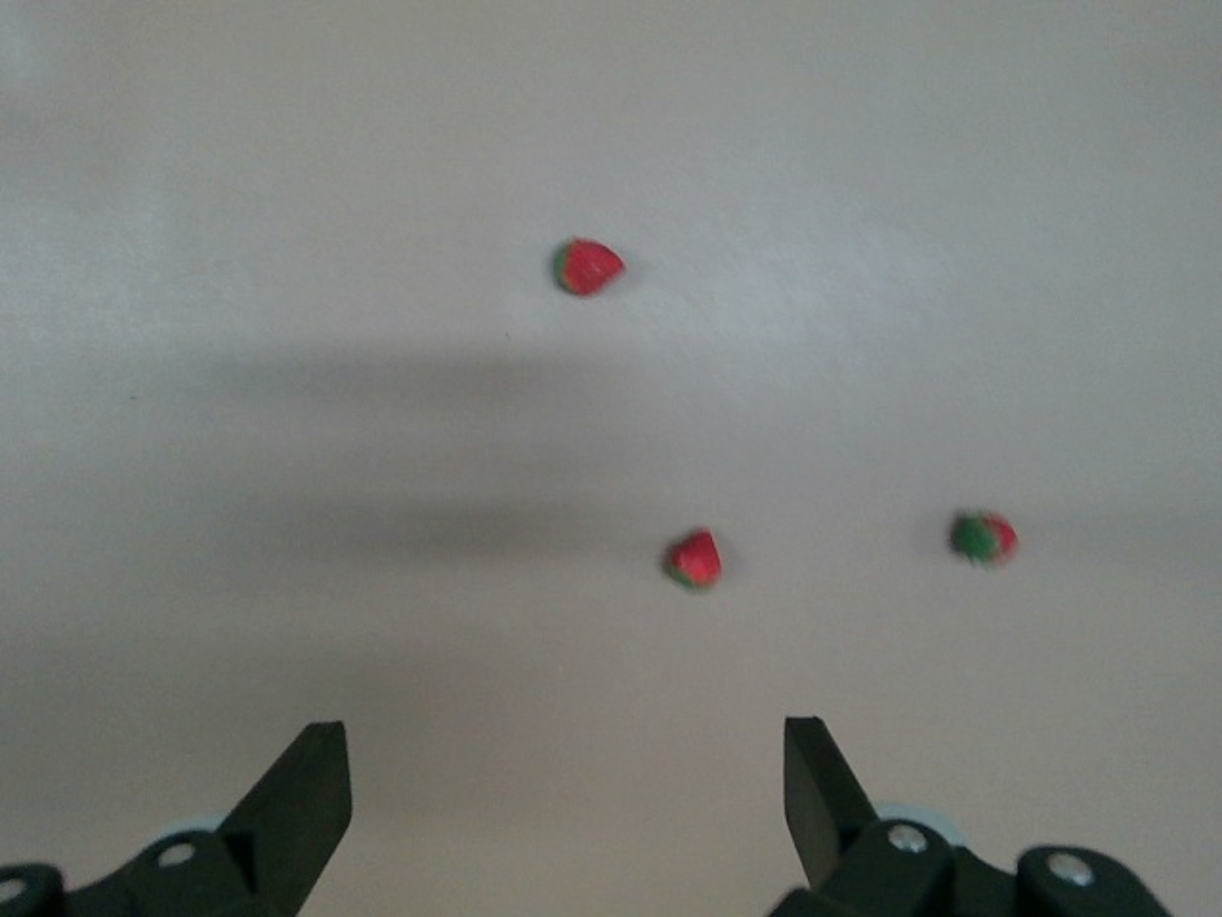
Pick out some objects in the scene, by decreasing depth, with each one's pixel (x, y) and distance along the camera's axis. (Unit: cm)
1. red strawberry: [694, 562]; 45.0 cm
2. red strawberry: [980, 537]; 44.4 cm
3. red strawberry: [581, 266]; 41.9 cm

